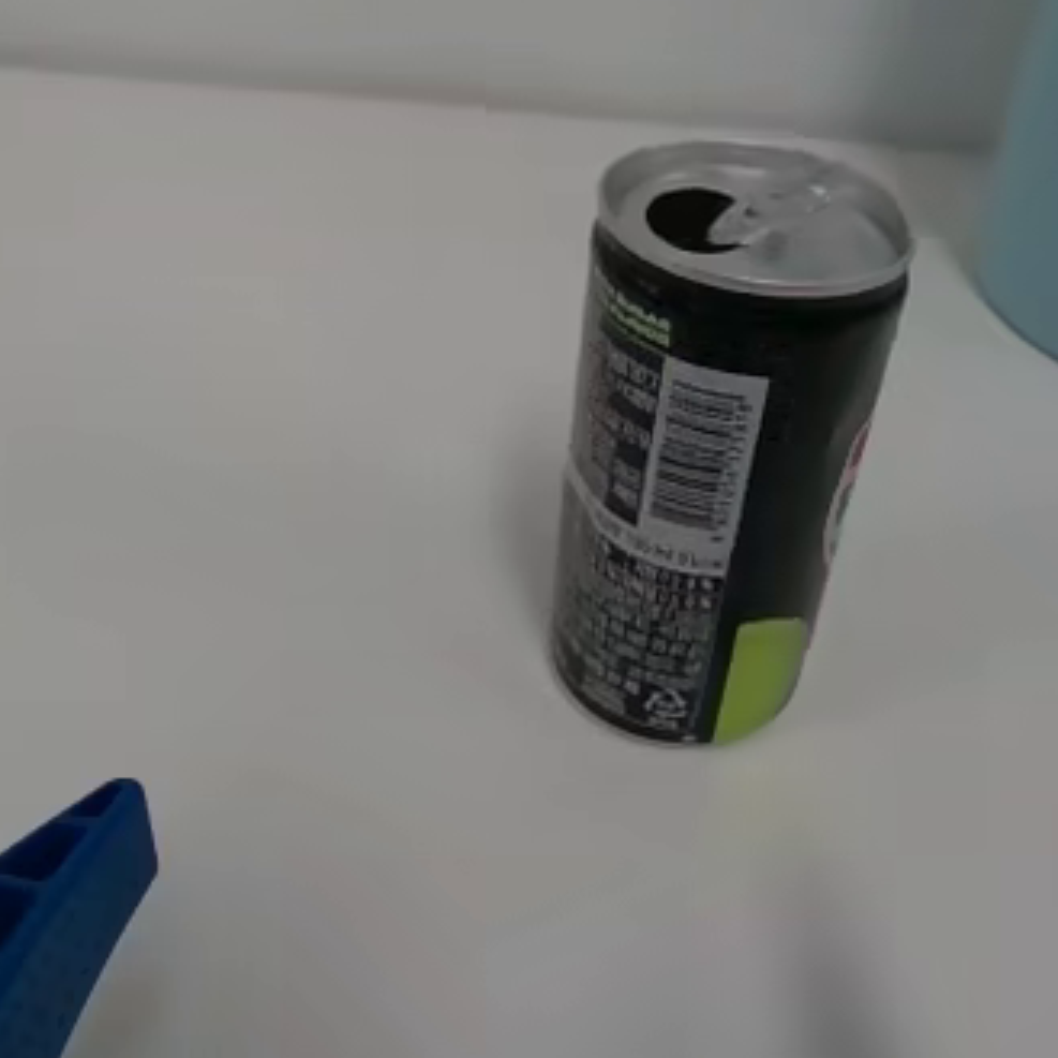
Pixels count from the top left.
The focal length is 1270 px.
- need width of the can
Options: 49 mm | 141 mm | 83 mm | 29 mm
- 49 mm
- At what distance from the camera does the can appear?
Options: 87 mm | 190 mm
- 190 mm
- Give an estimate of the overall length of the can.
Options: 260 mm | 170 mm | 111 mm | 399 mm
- 111 mm
